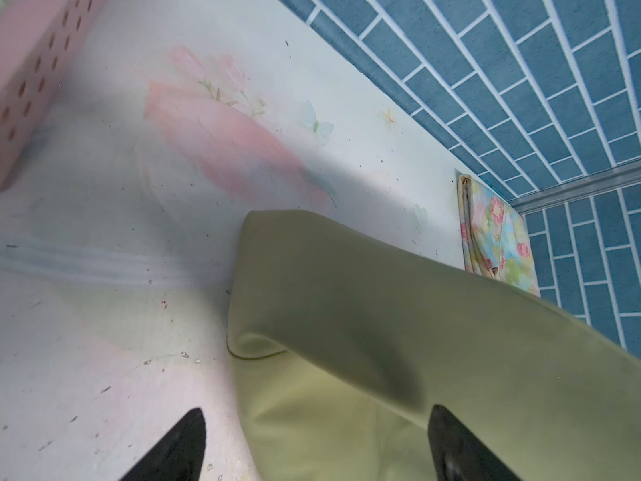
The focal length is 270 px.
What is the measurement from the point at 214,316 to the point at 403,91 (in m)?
0.426

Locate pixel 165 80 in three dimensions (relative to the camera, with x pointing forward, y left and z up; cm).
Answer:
(20.4, 11.4, 10.9)

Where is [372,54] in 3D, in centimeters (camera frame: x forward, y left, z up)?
(39.4, -7.2, 23.8)

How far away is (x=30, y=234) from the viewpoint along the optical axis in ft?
0.460

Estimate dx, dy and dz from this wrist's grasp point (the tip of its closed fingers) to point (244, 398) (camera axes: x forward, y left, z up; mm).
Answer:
(83, 49, -41)

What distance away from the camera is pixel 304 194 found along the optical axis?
0.874ft

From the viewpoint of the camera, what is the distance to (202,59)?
0.227m

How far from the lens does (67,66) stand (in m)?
0.166

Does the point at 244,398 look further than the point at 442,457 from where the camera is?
Yes

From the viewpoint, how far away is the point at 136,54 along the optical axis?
195mm

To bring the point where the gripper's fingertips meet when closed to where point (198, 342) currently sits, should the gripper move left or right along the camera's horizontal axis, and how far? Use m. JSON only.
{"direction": "left", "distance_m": 0.081}

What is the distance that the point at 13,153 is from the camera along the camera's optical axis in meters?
0.141

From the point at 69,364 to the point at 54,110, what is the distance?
13.5cm

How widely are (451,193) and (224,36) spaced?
1.326ft

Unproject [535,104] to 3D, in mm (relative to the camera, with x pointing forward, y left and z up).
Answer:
(464, -350, 205)

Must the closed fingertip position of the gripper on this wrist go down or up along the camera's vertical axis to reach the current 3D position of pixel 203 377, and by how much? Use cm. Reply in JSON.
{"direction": "down", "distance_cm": 2.9}

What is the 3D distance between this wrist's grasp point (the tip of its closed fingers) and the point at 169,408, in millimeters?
122

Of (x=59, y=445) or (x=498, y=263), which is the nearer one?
(x=59, y=445)

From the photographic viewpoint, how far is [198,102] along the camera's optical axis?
21.7 cm

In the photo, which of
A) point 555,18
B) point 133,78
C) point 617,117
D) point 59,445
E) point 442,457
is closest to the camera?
point 442,457

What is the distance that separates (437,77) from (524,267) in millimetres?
363

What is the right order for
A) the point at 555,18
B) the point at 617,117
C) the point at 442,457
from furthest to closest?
the point at 617,117 → the point at 555,18 → the point at 442,457

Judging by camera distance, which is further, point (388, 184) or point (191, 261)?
point (388, 184)

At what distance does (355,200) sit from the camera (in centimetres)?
31.4

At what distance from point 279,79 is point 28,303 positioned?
0.251 metres

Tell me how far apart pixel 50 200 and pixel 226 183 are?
0.103 meters

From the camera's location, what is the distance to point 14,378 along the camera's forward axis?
124 millimetres
